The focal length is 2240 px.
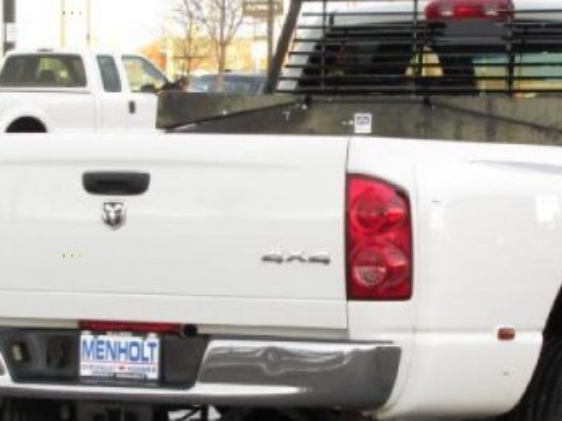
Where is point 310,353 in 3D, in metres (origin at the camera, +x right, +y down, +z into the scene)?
(0.09, 0.43, 6.76)

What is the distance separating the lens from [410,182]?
6.72 metres

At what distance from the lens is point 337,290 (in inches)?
266

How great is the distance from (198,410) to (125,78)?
26.4m

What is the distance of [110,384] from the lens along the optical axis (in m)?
7.13

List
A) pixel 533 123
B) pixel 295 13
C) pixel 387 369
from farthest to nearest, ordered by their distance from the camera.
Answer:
1. pixel 295 13
2. pixel 533 123
3. pixel 387 369

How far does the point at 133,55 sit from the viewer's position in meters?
34.6

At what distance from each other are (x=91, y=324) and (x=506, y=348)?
4.33 ft

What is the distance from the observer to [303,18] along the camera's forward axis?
1008cm

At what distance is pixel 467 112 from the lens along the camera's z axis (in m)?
8.88

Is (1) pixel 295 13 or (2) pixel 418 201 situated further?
(1) pixel 295 13

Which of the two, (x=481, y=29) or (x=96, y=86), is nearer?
(x=481, y=29)

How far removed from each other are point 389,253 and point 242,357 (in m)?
0.56

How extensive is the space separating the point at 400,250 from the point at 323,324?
1.08ft

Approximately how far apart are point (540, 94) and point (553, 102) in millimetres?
721

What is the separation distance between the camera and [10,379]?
7302 millimetres

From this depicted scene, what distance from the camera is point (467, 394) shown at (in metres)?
6.91

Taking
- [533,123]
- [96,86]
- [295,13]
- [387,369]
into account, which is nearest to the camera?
[387,369]

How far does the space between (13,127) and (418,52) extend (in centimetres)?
2372

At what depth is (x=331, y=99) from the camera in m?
9.54

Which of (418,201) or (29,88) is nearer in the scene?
(418,201)

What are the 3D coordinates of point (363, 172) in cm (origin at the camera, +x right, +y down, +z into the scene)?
(25, -11, 673)

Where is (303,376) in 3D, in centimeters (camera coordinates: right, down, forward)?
(7, 50, 677)
